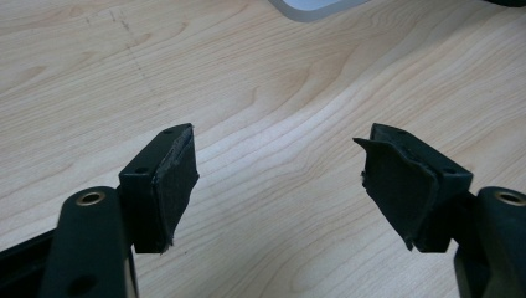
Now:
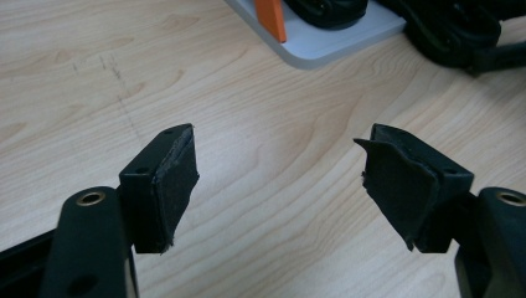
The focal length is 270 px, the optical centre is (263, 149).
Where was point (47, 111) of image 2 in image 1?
[64, 56]
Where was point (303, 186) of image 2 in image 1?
[295, 121]
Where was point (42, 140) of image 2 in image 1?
[60, 80]
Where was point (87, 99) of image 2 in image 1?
[99, 47]
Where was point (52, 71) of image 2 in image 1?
[68, 23]
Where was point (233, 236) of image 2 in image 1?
[229, 160]
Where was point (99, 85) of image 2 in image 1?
[110, 35]
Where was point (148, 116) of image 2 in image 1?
[154, 61]
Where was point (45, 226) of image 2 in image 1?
[64, 148]
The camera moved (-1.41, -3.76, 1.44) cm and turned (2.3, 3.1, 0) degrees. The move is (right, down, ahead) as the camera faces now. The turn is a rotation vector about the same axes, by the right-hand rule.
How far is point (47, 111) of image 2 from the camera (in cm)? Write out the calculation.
Match in image 1: (64, 56)
Lens distortion: small
Corrected for the turn = (64, 56) rotated by (-2.3, -3.1, 0) degrees = (43, 64)
Disparity in y = 64 - 111 = -47 px
Pixels from centre = 64 - 149 = -85 px
Depth = (focal length · move down - pixels from centre · move ahead) / disparity = (270 · (-3.76) - (-85) · 1.44) / (-47) = (-1015.2 - (-122.4)) / (-47) = -892.8 / (-47) = 19.0 cm
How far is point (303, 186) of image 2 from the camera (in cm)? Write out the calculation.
Match in image 1: (295, 121)
Lens distortion: small
Corrected for the turn = (295, 121) rotated by (-2.3, -3.1, 0) degrees = (280, 132)
Disparity in y = 132 - 186 = -54 px
Pixels from centre = 132 - 149 = -17 px
Depth = (focal length · move down - pixels from centre · move ahead) / disparity = (270 · (-3.76) - (-17) · 1.44) / (-54) = (-1015.2 - (-24.48)) / (-54) = -990.72 / (-54) = 18.3 cm
